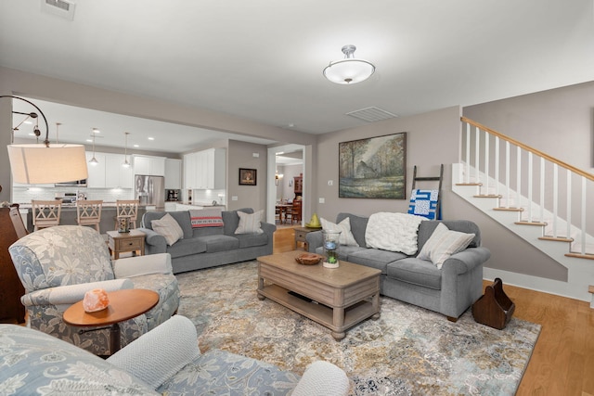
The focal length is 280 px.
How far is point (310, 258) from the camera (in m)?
2.891
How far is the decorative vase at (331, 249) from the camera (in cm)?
280.1
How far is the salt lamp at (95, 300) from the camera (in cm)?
149.6
